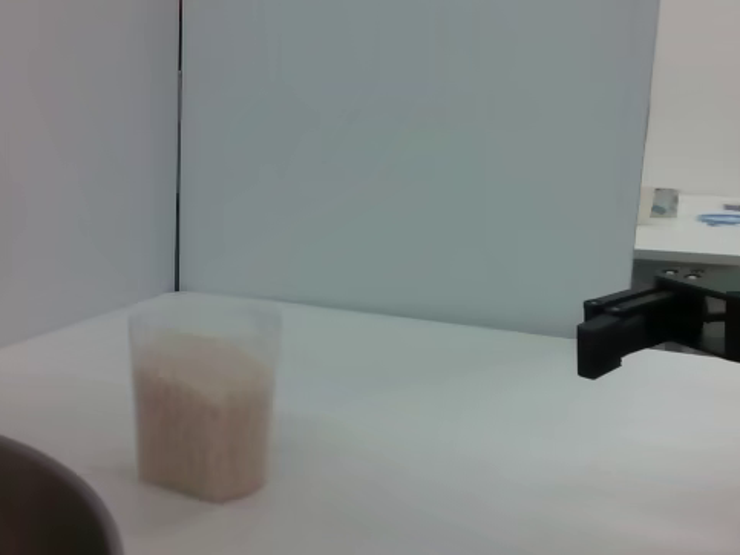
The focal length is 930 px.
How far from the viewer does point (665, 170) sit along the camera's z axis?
1868mm

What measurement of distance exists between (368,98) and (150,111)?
182 mm

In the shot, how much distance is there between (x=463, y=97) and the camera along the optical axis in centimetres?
74.7

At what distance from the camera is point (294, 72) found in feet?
2.570

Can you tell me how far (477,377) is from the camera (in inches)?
24.56

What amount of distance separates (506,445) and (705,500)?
10.0 centimetres

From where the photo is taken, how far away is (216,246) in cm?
82.9

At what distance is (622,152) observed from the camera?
72.2 cm

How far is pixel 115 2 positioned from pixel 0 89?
14.8 cm

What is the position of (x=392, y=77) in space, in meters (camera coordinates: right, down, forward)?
(0.019, -0.163, 0.760)

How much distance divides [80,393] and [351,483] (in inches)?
7.75

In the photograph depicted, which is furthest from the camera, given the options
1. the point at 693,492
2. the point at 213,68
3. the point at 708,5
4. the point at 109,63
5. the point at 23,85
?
the point at 708,5

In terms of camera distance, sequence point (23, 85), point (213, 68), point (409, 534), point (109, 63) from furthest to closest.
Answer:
point (213, 68)
point (109, 63)
point (23, 85)
point (409, 534)

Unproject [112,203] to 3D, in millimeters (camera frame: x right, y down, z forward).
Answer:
(-205, -59, 733)

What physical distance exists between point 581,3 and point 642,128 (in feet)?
0.341

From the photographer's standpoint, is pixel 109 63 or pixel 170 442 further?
pixel 109 63

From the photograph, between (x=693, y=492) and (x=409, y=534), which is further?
(x=693, y=492)

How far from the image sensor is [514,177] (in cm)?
74.7

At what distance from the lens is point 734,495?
0.455 metres

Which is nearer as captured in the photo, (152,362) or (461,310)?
(152,362)

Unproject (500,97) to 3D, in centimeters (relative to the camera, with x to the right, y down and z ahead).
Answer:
(10.2, -14.2, 74.0)

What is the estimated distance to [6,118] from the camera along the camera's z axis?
60.7cm

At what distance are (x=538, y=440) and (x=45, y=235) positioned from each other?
0.373 m
